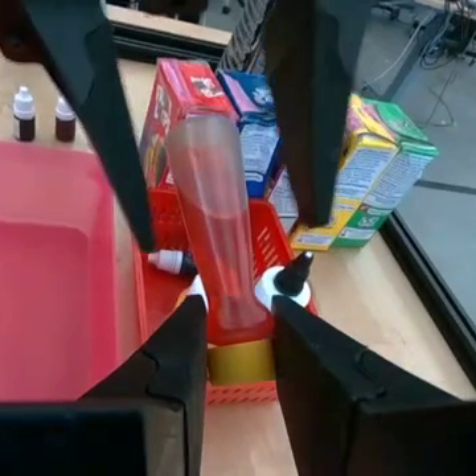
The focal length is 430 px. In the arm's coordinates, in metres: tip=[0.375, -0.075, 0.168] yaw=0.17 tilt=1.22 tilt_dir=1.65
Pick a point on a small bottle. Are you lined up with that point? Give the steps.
Small bottle: at (23, 101)
Going straight down, the gripper lands at: (235, 312)
Offset right in the image: about -0.139 m
Offset up in the image: about 0.286 m
Image right, in the arm's axes = (cos(yaw), sin(yaw)) = (cos(0.17), sin(0.17)) = (0.986, 0.169)
Image up, in the arm's axes = (-sin(yaw), cos(yaw)) = (-0.169, 0.986)
Move = offset right * image right + offset up * image up = -0.139 * (0.986, 0.169) + 0.286 * (-0.169, 0.986) = (-0.185, 0.259) m
Goal = tip + move = (0.375, -0.075) + (-0.185, 0.259) = (0.190, 0.184) m
Distance to move = sqrt((-0.185)^2 + 0.259^2) = 0.318 m
Lined up (within 0.02 m)? 0.318 >= 0.02, so no
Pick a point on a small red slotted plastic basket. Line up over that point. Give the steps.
Small red slotted plastic basket: at (160, 286)
Going straight down, the gripper lands at: (235, 312)
Offset right in the image: about 0.002 m
Offset up in the image: about 0.150 m
Image right, in the arm's axes = (cos(yaw), sin(yaw)) = (cos(0.17), sin(0.17)) = (0.986, 0.169)
Image up, in the arm's axes = (-sin(yaw), cos(yaw)) = (-0.169, 0.986)
Move = offset right * image right + offset up * image up = 0.002 * (0.986, 0.169) + 0.150 * (-0.169, 0.986) = (-0.023, 0.148) m
Goal = tip + move = (0.375, -0.075) + (-0.023, 0.148) = (0.352, 0.073) m
Distance to move = sqrt((-0.023)^2 + 0.148^2) = 0.150 m
Already lined up (within 0.02 m)? 0.150 >= 0.02, so no
